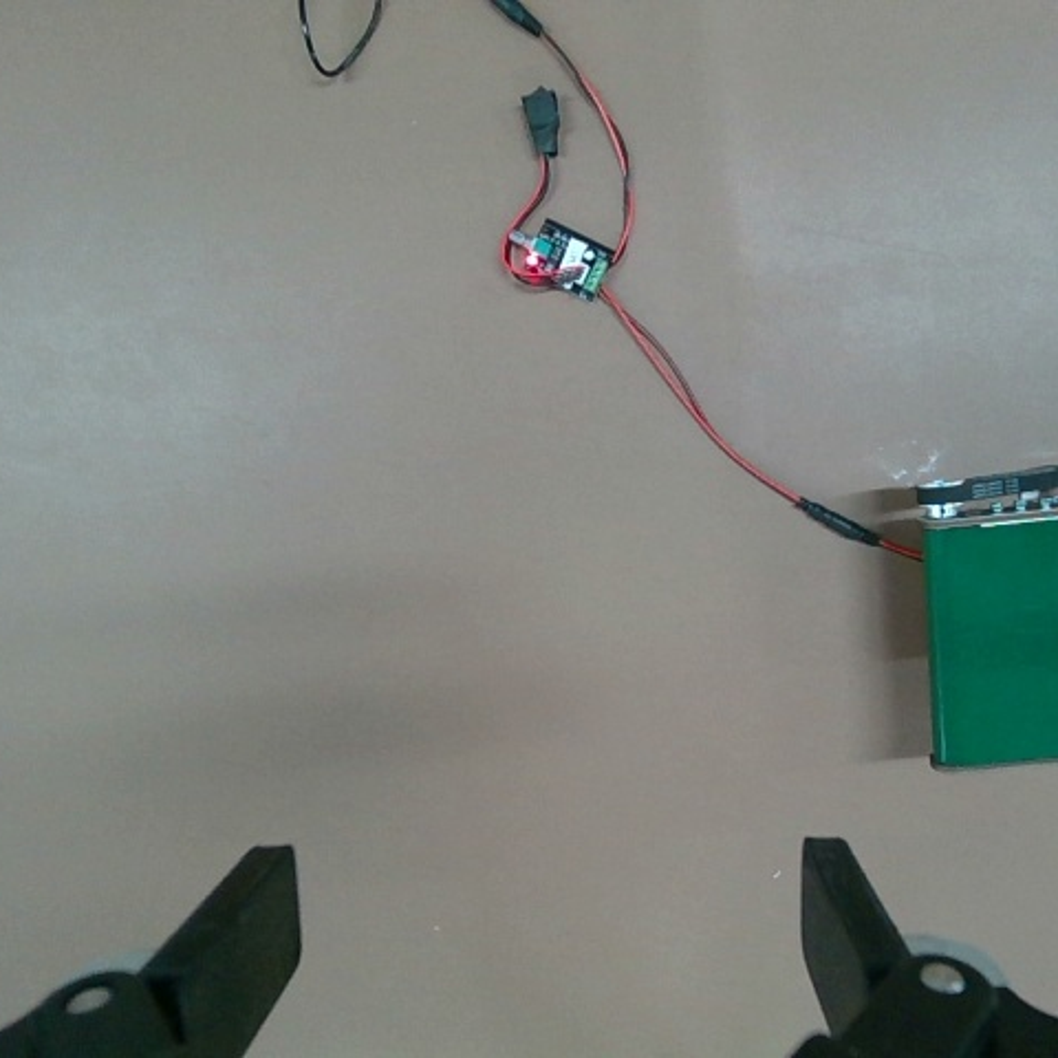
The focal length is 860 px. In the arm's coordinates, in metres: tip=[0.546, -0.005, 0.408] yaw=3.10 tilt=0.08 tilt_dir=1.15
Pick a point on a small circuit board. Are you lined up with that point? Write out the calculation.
Small circuit board: at (560, 252)
Spot straight below the gripper: (611, 532)
Error right in the picture ~ -0.029 m
Error up in the picture ~ 0.180 m
Picture right, in the arm's axes = (cos(yaw), sin(yaw)) = (cos(3.10), sin(3.10)) = (-0.999, 0.042)
Picture up, in the arm's axes = (-sin(yaw), cos(yaw)) = (-0.042, -0.999)
Move = error right * picture right + error up * picture up = -0.029 * (-0.999, 0.042) + 0.180 * (-0.042, -0.999) = (0.021, -0.181) m
Goal = tip + move = (0.546, -0.005) + (0.021, -0.181) = (0.567, -0.186) m
Length of the move = sqrt(0.021**2 + (-0.181)**2) = 0.182 m
Lined up (within 0.02 m)? 0.182 >= 0.02, so no
